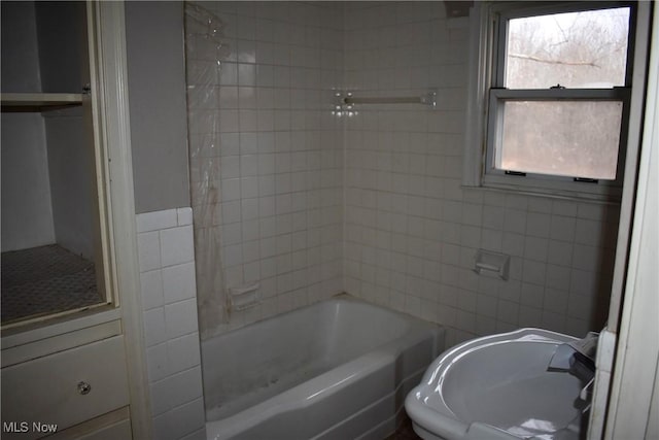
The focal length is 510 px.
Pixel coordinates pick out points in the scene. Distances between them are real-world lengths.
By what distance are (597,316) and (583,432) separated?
1.23 metres

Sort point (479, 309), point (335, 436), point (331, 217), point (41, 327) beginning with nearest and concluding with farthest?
1. point (41, 327)
2. point (335, 436)
3. point (479, 309)
4. point (331, 217)

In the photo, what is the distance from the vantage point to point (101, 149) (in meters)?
1.36

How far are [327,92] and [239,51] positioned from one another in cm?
63

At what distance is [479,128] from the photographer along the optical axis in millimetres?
2461

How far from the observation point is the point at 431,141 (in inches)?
105

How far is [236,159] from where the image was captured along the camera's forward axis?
254 centimetres

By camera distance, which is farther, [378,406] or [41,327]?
[378,406]

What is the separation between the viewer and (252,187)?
8.67 ft

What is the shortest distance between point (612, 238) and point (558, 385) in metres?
1.00

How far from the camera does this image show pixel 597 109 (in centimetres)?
215

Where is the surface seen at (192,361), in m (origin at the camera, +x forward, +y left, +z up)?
(1.64, 0.44, -0.46)

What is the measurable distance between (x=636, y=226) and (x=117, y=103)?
47.8 inches

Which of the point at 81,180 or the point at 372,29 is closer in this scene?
the point at 81,180

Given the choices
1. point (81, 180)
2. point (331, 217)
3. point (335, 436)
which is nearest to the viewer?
point (81, 180)

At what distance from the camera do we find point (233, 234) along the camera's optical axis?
8.52ft

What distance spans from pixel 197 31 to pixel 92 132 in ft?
3.72

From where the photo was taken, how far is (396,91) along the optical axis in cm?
277

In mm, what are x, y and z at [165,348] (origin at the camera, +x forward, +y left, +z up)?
(1558, 504, -395)

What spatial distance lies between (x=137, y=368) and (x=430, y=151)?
1795mm

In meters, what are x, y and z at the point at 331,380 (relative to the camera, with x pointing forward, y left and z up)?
(2.19, -0.01, -0.69)

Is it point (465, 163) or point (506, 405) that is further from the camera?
point (465, 163)

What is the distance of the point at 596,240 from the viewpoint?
215 cm
